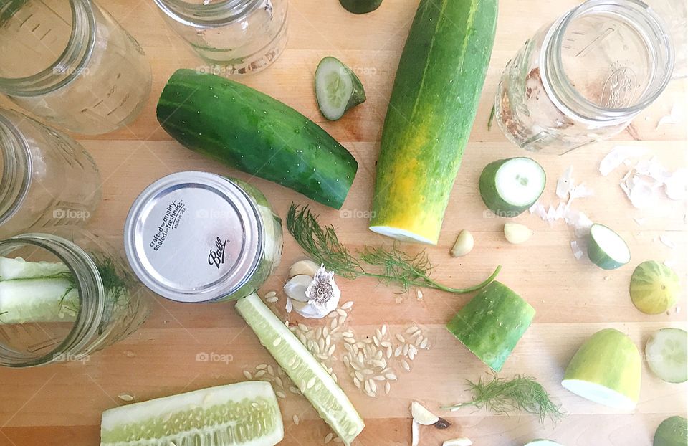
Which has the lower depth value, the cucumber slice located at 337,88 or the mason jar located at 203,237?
The mason jar.
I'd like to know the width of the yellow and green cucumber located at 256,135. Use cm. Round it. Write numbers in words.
Six centimetres.
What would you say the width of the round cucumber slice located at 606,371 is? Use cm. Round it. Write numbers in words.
Six centimetres.
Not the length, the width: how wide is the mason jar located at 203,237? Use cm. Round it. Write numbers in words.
Ten centimetres.
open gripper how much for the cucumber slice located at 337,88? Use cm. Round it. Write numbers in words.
Four centimetres.
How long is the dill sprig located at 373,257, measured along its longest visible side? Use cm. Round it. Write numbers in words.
Fifteen centimetres.
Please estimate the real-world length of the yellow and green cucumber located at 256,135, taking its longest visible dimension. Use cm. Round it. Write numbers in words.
Fifteen centimetres.
